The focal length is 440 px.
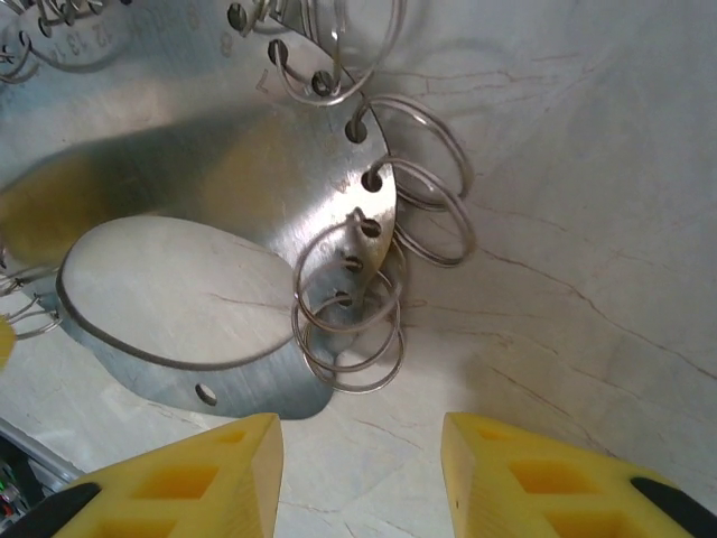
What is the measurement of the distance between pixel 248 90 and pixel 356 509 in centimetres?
12.2

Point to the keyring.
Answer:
[371, 181]

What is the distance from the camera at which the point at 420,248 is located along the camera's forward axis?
8.6 cm

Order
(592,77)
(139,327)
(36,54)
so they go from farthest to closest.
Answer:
(139,327) > (36,54) > (592,77)

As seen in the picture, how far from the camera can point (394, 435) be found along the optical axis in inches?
4.43

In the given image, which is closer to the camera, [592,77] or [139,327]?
[592,77]

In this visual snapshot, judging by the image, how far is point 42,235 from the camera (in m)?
0.15

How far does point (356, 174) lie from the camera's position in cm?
8.4

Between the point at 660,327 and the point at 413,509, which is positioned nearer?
the point at 660,327

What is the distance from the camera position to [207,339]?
0.13 meters

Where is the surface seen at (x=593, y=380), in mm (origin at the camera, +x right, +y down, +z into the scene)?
(44, 20, 81)

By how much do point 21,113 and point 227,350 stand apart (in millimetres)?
91

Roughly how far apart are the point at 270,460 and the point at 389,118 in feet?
0.22

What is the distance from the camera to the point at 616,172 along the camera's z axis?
0.213 feet

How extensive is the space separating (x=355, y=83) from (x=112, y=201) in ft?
0.28

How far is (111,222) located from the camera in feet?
0.43

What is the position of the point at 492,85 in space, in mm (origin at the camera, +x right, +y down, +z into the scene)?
(21, -29, 68)

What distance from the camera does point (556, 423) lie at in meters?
0.09
